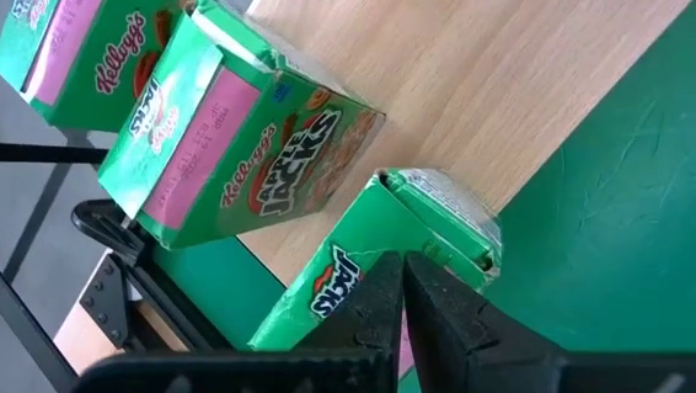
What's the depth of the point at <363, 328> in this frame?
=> 2.5 inches.
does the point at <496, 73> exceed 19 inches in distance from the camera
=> No.
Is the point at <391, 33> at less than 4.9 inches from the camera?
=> No.
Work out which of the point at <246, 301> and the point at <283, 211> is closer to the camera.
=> The point at <283, 211>.
